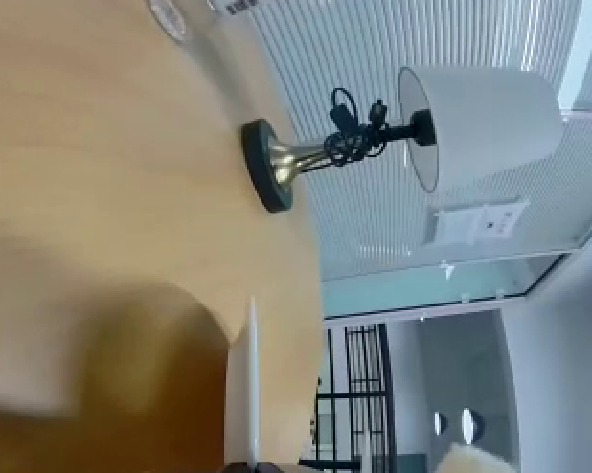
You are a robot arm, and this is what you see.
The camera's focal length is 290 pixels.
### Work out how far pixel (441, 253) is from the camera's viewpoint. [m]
Roughly 1.75 metres from the viewpoint.

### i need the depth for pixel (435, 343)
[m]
That's 3.53 metres.

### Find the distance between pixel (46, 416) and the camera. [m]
Approximately 0.07 metres.

